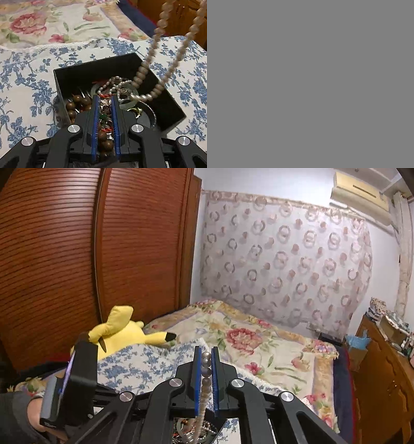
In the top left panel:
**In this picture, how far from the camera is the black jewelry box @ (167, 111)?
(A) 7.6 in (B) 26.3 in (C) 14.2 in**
(A)

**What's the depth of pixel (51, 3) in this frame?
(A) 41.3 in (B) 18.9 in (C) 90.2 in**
(A)

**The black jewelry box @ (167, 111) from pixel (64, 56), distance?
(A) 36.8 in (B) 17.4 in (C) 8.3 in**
(C)

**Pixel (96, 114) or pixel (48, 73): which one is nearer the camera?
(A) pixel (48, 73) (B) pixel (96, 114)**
(B)

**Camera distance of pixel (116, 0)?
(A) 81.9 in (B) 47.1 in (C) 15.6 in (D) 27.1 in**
(B)

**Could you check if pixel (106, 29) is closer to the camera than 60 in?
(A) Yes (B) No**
(A)

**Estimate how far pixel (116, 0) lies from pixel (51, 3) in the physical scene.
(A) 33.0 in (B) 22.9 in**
(B)

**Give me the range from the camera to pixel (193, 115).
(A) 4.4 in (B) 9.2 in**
(B)

